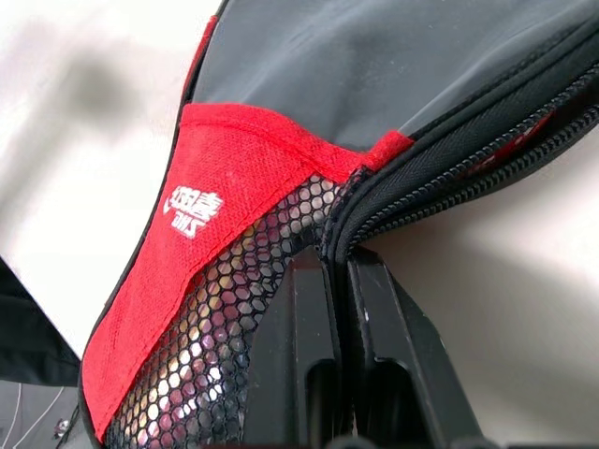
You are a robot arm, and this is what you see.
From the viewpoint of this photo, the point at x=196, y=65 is 0.169 m away.
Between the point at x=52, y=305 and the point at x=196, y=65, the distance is 0.158 m.
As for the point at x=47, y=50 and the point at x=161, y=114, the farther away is the point at x=47, y=50.
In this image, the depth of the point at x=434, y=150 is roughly 0.078 m.
